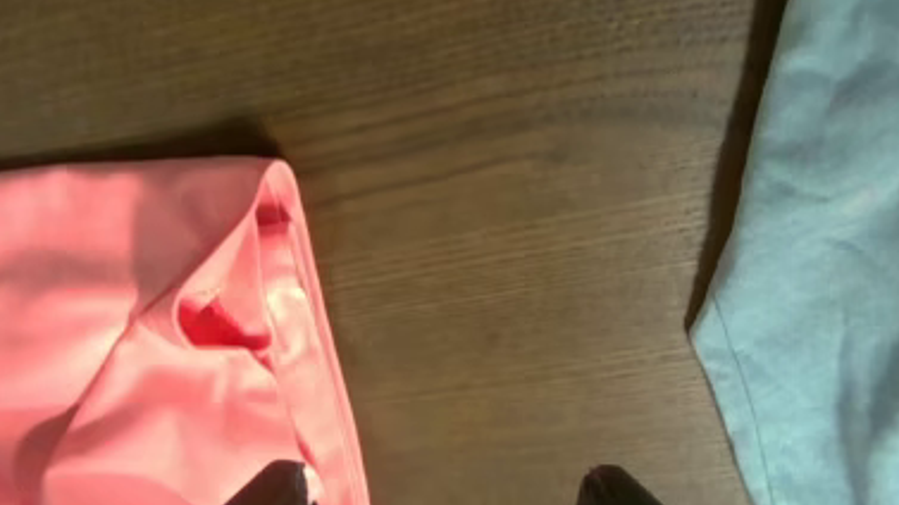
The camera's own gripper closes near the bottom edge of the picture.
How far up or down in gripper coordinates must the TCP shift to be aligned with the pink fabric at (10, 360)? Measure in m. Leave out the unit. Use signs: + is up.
-0.066
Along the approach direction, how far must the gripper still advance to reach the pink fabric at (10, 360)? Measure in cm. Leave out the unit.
12.3
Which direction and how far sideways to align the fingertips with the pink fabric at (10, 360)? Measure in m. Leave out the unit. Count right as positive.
-0.132
